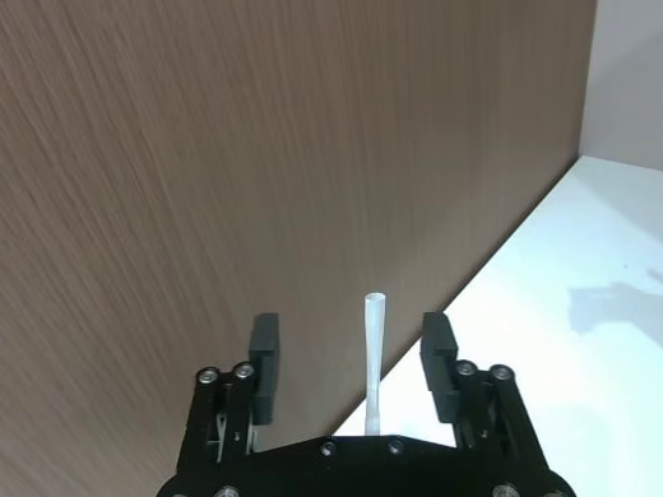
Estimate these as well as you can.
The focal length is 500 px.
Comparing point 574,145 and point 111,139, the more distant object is point 574,145.
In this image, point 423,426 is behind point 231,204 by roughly 14.2 centimetres.
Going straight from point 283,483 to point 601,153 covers 68.2 centimetres.
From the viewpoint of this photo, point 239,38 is 23.4 centimetres away.
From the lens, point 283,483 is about 13.0 centimetres away.
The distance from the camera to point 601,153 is 66.7 centimetres.
